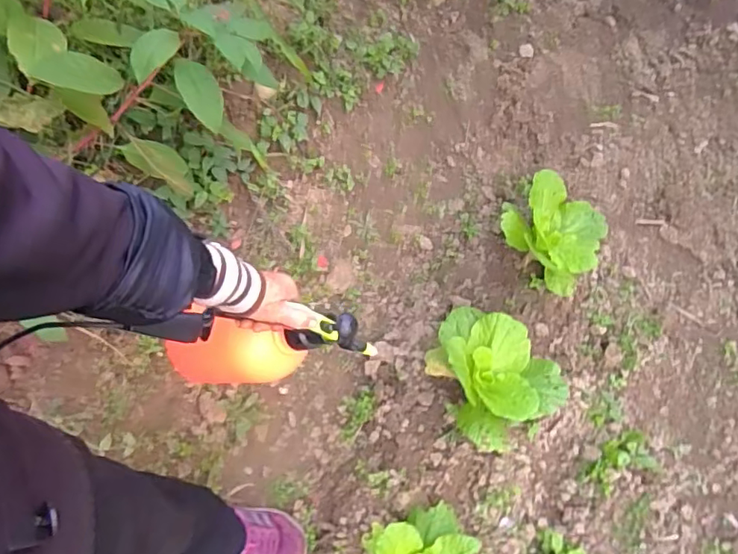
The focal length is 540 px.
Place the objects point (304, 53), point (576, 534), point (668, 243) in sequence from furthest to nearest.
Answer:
point (304, 53) > point (668, 243) > point (576, 534)

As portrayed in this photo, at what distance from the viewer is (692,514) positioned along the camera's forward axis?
877mm

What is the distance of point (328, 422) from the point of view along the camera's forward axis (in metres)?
1.048

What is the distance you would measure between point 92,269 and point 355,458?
73.1cm

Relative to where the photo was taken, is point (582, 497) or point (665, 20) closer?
point (582, 497)

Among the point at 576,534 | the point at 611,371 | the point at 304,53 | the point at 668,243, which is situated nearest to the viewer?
the point at 576,534

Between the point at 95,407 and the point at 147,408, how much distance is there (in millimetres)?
86

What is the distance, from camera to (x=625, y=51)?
1.167 m

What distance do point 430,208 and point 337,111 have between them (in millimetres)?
309

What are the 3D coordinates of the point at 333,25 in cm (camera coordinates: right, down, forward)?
(-7.7, -54.2, 116.4)

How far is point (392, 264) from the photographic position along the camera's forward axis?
3.774 feet

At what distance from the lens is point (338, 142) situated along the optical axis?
47.01 inches

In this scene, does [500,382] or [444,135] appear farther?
[444,135]

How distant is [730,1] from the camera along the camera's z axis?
1.101 meters

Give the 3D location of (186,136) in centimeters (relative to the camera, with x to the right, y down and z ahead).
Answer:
(-35.4, -27.2, 105.0)

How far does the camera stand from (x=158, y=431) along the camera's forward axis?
0.985 meters

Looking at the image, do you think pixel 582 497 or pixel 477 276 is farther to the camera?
pixel 477 276

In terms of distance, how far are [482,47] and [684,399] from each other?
0.825 metres

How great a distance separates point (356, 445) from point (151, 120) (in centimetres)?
70.2

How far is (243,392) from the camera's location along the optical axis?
1.044 metres

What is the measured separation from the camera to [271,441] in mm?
1031

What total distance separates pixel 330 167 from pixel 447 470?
66.4cm

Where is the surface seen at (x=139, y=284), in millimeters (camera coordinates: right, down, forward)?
(-167, 6, 394)
